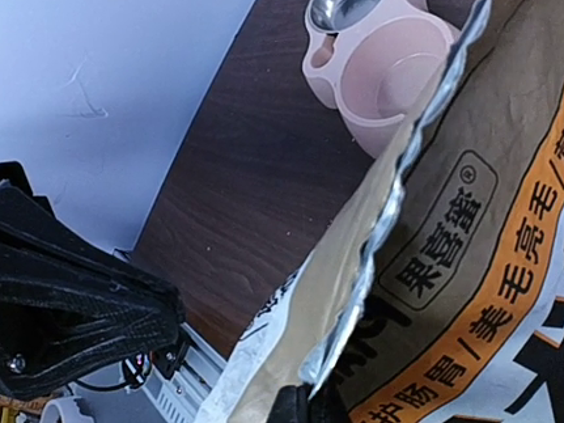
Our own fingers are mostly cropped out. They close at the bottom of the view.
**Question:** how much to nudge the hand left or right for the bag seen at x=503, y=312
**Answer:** The left-right offset of the bag with respect to the end effector is 5.0 centimeters right.

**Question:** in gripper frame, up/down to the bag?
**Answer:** Relative to where the jaws point in the wrist view, the bag is 1.2 centimeters up.

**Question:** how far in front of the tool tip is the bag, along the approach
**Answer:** The axial distance from the jaws to the bag is 1.6 centimeters.

